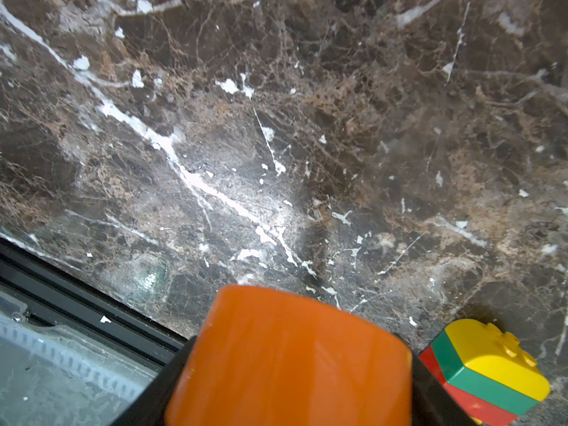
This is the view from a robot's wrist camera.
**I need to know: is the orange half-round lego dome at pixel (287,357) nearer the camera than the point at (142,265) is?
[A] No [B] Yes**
[B]

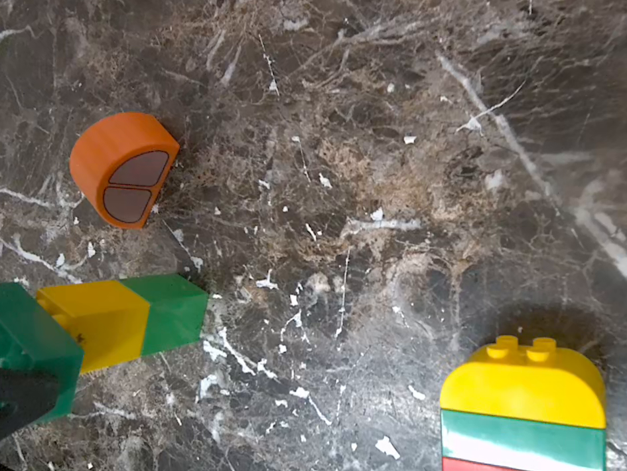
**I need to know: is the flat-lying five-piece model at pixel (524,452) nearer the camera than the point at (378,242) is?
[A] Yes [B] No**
[A]

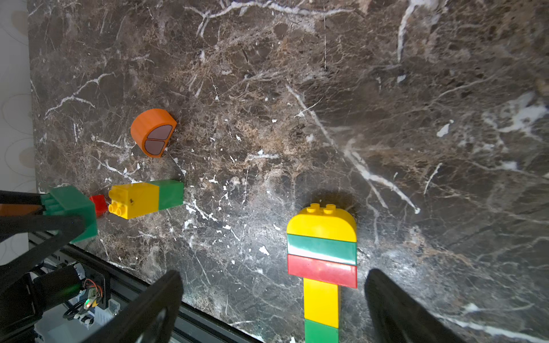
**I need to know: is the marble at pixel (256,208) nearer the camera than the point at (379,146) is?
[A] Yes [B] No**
[B]

